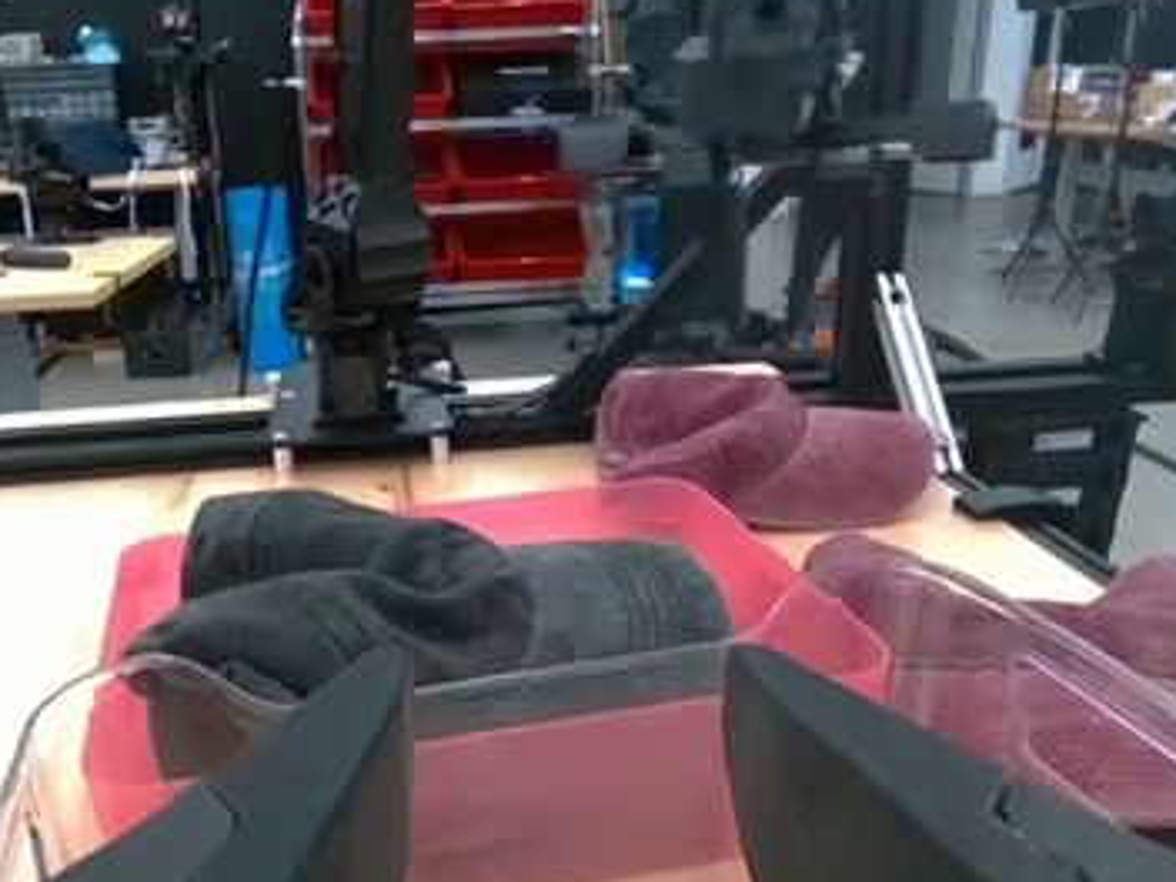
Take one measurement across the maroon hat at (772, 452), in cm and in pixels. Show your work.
Physical span ≈ 19.4 cm
Opposite edges: (604, 403), (921, 495)
Apparent span = √((921 − 604)² + (495 − 403)²) = 330 px
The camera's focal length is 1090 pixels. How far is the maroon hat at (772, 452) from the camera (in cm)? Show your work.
Depth = focal length × physical span ÷ apparent span = 1090 × 19.4 ÷ 330 = 64.1 cm
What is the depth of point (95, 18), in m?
3.81
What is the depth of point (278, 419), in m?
0.77
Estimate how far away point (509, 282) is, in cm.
416.9
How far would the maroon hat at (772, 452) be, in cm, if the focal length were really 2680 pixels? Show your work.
Depth = focal length × physical span ÷ apparent span = 2680 × 19.4 ÷ 330 = 157.6 cm
